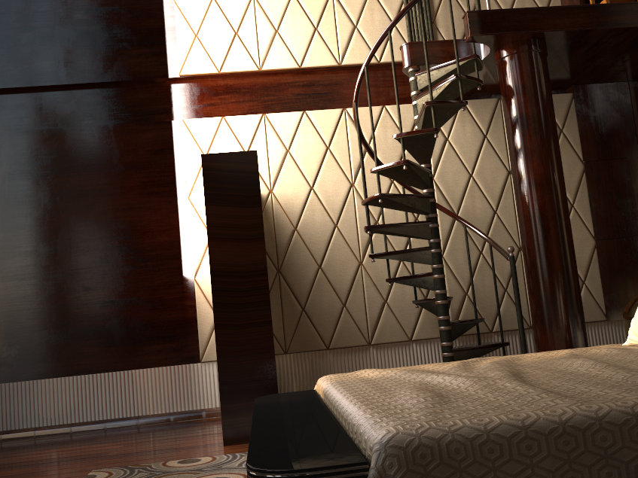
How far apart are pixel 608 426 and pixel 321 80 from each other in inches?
165

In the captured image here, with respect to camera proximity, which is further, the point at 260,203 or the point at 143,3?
the point at 143,3

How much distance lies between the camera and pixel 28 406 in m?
4.58

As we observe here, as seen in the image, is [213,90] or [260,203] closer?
[260,203]

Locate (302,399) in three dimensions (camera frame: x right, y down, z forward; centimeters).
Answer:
(-6, 57, 236)

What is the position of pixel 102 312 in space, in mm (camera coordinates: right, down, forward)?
(-1518, 518, 4707)

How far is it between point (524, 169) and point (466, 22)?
974 millimetres

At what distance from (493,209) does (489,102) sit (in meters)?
0.83

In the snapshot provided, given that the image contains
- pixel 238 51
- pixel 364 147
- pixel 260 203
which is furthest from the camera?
pixel 238 51

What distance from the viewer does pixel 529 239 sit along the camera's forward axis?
410 cm

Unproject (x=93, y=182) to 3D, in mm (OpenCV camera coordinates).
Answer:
(-1625, -406, 4815)

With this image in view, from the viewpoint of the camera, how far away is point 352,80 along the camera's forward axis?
5139 millimetres

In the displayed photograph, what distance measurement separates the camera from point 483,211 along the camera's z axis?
4986mm

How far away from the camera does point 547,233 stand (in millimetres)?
4032

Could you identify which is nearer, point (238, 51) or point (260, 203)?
point (260, 203)

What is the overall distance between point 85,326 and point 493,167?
318cm

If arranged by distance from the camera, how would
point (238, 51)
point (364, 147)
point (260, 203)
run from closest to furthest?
point (260, 203)
point (364, 147)
point (238, 51)

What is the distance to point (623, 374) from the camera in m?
1.66

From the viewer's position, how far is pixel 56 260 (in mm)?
4725

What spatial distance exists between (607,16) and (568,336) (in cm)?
200

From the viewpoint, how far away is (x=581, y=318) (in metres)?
4.01

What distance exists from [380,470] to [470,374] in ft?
2.94

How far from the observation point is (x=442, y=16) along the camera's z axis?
16.9 ft
